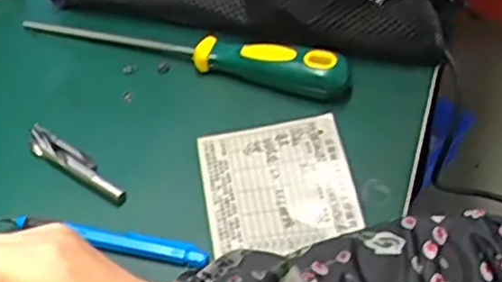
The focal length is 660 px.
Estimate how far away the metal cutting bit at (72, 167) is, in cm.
42.2
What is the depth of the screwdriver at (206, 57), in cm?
46.7
